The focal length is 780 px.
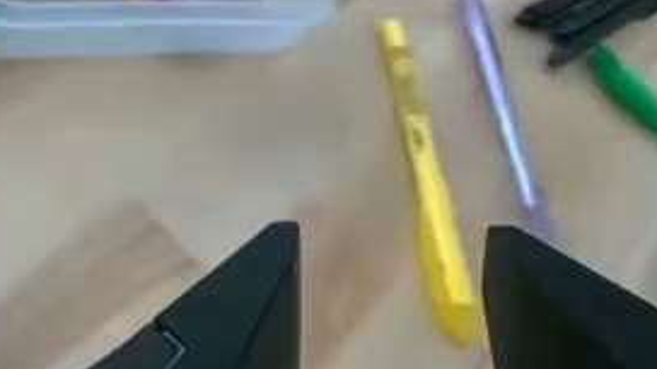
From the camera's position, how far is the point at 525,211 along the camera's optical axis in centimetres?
33.6

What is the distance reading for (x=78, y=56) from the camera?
0.847ft

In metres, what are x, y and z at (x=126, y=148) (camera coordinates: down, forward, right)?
(-0.012, 0.257, -0.066)

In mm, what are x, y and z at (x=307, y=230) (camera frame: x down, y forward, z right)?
(16, 279, -7)

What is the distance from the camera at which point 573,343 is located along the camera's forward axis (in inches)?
3.06

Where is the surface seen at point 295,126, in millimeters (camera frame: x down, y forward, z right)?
(-22, 294, -12)

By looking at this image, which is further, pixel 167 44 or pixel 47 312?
pixel 167 44

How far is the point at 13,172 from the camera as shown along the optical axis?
23.6cm

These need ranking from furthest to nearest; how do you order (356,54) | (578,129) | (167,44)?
(578,129) → (356,54) → (167,44)

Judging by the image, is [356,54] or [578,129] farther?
[578,129]

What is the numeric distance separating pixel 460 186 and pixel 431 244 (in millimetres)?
37

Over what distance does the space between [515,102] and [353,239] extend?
123mm

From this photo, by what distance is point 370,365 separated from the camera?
0.885 ft

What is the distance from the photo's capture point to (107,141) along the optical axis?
25.5 centimetres

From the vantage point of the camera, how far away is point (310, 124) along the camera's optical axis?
0.298 meters

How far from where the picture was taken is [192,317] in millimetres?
78

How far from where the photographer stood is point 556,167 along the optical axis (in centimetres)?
35.8

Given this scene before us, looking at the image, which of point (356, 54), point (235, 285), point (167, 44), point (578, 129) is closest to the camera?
point (235, 285)

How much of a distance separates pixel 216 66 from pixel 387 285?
10.2 cm

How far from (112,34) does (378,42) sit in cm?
12.8

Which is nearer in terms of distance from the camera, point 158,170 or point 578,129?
point 158,170

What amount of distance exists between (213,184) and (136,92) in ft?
0.135

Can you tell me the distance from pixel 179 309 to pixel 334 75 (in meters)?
0.241
